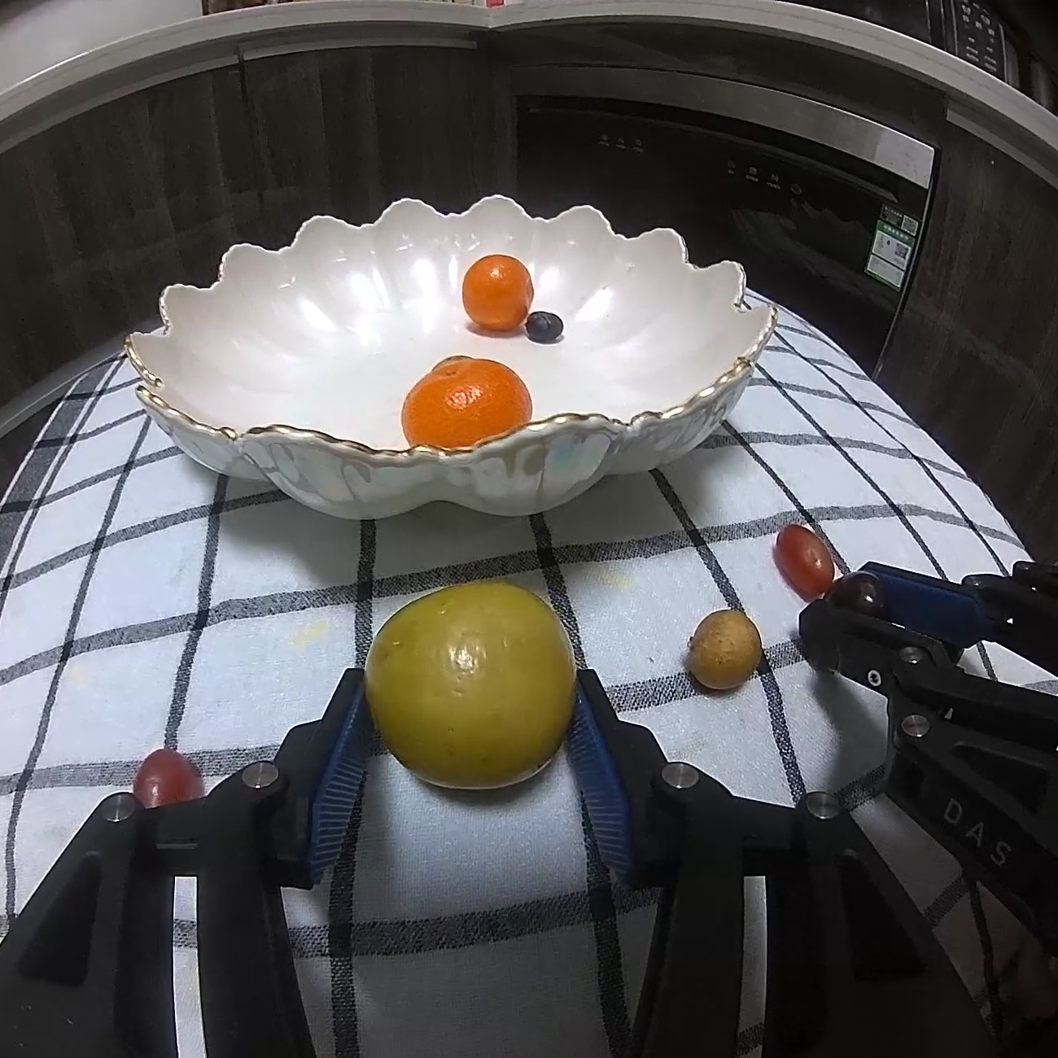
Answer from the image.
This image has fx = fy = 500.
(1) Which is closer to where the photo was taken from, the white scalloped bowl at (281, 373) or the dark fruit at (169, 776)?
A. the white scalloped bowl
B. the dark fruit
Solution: B.
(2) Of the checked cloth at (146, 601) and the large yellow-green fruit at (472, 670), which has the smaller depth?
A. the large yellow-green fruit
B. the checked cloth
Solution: A.
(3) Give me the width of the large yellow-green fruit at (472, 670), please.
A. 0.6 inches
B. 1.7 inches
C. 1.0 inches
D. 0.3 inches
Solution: B.
